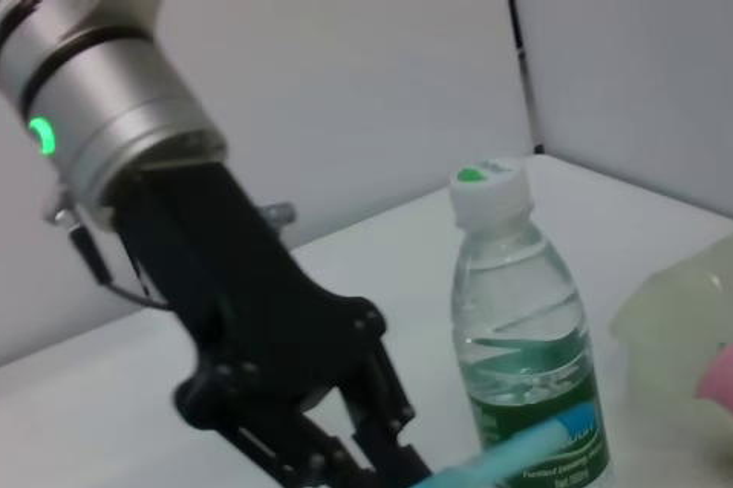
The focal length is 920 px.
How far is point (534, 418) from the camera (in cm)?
40.1
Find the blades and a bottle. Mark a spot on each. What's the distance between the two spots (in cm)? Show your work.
Blades: at (467, 474), depth ≈ 36.8 cm
Bottle: at (530, 360), depth ≈ 39.0 cm
Gap in the image plane ≈ 5.4 cm
Depth gap = 39.0 - 36.8 = 2.2 cm
Straight-line distance = sqrt(gap in the image plane^2 + depth gap^2) = sqrt(5.4^2 + 2.2^2) = 5.8 cm
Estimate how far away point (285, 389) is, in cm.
32.5
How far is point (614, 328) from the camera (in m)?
0.489
